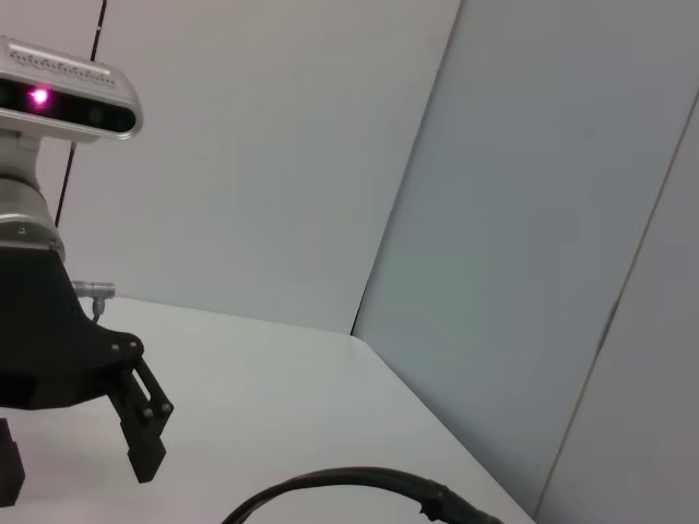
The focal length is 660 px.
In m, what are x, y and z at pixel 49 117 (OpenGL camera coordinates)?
(-0.166, 0.079, -0.362)

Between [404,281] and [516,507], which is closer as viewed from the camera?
[516,507]

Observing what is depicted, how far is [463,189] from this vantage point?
2.605ft

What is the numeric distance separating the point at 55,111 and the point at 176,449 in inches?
11.09

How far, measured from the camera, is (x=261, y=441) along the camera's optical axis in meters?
0.577

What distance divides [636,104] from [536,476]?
1.176ft

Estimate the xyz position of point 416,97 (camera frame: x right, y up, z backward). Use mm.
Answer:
(79, 219, -875)

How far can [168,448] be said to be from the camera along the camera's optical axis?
1.715 ft

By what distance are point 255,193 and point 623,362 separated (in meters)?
0.477

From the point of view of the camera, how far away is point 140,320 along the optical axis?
75.8 cm

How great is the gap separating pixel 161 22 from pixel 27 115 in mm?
424

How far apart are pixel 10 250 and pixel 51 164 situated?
449 millimetres

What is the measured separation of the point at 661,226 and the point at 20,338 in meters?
0.489

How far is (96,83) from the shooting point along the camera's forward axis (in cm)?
38.0

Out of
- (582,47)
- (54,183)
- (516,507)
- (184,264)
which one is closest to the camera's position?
(516,507)

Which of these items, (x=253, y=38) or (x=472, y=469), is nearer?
(x=472, y=469)

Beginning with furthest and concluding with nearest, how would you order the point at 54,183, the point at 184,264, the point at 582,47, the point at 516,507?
the point at 184,264
the point at 54,183
the point at 582,47
the point at 516,507

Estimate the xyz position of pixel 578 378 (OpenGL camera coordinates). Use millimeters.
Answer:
(203, -106, -611)

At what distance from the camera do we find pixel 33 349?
28.2cm

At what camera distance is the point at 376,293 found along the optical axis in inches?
36.48

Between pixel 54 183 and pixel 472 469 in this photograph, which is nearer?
pixel 472 469

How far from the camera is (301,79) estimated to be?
2.660 feet

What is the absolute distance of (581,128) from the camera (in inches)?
25.64
